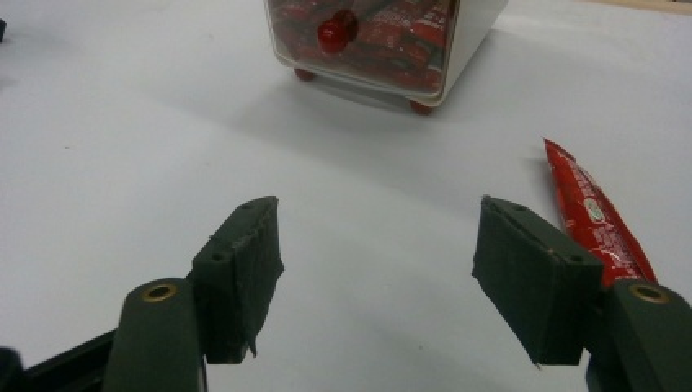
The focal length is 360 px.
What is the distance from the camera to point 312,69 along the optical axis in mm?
230

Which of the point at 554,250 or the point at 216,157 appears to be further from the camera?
the point at 216,157

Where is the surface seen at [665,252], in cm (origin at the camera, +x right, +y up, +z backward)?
(14.7, -2.6, -16.2)

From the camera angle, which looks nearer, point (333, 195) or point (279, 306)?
point (279, 306)

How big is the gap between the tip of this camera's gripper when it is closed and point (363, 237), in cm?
6.2

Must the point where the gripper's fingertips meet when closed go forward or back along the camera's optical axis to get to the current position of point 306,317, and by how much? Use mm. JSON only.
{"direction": "forward", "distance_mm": 36}

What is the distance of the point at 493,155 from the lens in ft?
0.675

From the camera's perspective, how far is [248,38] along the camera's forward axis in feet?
1.030

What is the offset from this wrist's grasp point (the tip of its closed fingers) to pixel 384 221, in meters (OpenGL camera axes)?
(0.011, -0.006, -0.066)

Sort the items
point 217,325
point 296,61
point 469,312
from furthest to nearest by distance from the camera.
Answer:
point 296,61, point 469,312, point 217,325

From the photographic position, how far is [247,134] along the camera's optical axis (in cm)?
22.8

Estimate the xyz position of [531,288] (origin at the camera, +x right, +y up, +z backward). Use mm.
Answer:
(39, -19, -74)

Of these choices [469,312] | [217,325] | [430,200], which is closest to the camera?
[217,325]

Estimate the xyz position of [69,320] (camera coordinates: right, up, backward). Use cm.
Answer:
(-11.9, -5.4, -15.2)

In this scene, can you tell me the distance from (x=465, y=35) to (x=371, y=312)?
16.0 cm

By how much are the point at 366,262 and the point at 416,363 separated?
0.156 feet

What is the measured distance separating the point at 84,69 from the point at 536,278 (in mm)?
360

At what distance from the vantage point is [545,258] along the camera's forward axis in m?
0.070

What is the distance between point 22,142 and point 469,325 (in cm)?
29.1

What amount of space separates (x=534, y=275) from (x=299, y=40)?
201 millimetres

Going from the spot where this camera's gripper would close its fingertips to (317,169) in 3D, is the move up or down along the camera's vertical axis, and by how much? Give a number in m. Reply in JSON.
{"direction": "up", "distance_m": 0.022}

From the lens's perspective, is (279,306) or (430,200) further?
(430,200)

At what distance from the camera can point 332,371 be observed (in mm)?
135

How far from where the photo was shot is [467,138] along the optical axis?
21.6cm

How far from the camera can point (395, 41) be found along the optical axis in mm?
194

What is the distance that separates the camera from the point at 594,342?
2.58 inches

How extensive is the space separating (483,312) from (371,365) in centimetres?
5.2
